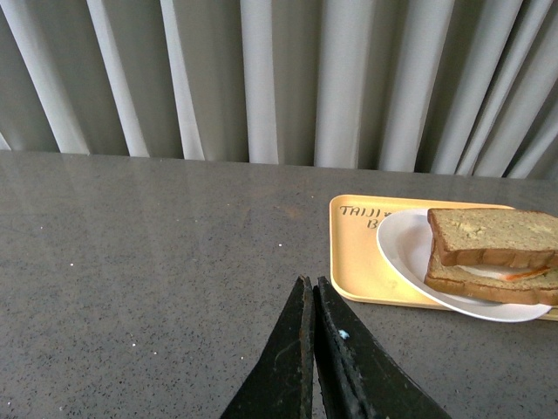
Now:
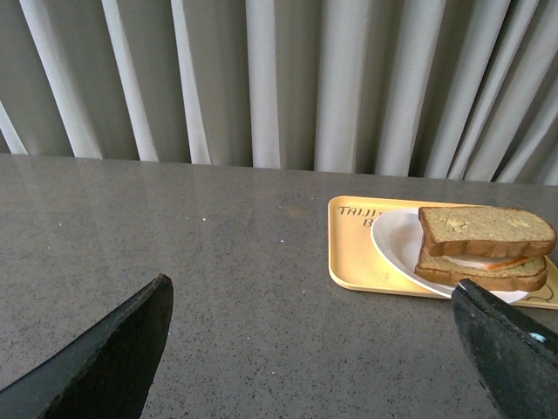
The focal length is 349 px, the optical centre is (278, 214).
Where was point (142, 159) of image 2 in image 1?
[132, 154]
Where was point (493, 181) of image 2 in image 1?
[504, 176]
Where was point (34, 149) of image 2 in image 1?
[17, 144]
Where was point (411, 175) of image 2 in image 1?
[417, 170]
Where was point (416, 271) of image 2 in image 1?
[426, 281]
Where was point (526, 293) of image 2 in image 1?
[549, 307]
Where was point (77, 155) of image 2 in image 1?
[62, 151]
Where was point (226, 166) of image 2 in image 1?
[220, 161]
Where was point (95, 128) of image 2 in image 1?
[81, 122]
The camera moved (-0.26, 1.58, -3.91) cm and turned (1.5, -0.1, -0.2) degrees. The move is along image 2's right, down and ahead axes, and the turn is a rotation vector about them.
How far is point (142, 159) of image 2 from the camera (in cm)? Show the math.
Match in image 1: (132, 154)
Lens distortion: small
With the camera's turn undone = (132, 154) rotated by (-1.5, 0.1, 0.2) degrees = (134, 163)
Parallax in x = 134 - 142 = -8 px, too small to triangulate
Depth ≈ 76.3 cm
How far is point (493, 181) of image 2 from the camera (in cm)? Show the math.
Match in image 1: (504, 176)
Lens distortion: small
With the camera's turn undone = (504, 176) rotated by (-1.5, 0.1, 0.2) degrees = (504, 186)
Parallax in x = 504 - 493 = 11 px
Pixels from centre = 504 - 278 = 226 px
Depth = (focal length * move right - pixels from centre * move ahead) / parallax = (349 * (-0.26) - 226 * (-3.91)) / 11 = (-90.74 - (-883.66)) / 11 = 792.92 / 11 = 72.1 cm
